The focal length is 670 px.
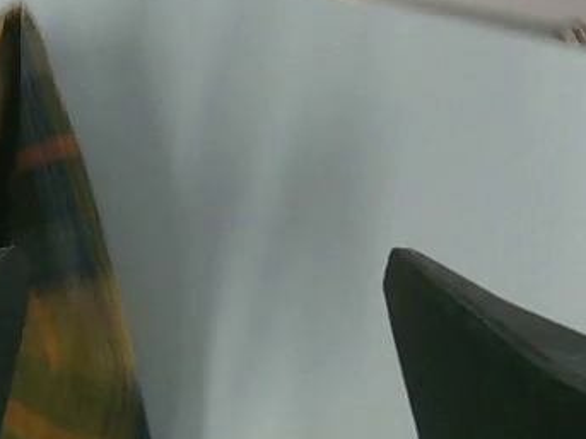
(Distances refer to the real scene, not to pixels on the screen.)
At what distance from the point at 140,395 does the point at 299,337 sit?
0.07 m

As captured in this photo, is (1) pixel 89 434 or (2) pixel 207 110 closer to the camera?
(1) pixel 89 434

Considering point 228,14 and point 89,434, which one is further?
point 228,14

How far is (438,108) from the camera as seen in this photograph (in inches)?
11.41

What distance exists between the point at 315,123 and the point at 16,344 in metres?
0.17

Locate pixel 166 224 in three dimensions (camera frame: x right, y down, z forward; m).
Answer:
(-0.051, 0.002, 0.263)

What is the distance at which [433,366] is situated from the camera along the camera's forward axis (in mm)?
127

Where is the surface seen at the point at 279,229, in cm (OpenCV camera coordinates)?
(-0.6, 0.4, 27.2)

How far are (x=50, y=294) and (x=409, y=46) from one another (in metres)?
0.18

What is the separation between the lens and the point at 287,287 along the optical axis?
26.9 centimetres

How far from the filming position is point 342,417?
266 millimetres

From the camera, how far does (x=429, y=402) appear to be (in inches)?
5.09

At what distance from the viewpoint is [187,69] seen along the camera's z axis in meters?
0.27

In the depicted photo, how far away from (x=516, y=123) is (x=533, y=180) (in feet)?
0.08

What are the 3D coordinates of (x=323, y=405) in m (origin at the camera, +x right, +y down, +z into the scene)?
(0.011, 0.071, 0.265)

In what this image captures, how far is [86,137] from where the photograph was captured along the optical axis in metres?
0.26

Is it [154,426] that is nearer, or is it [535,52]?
[154,426]

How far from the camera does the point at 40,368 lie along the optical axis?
215 mm

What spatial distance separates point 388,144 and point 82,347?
0.15 metres

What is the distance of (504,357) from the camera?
0.320ft

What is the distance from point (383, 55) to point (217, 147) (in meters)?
0.08
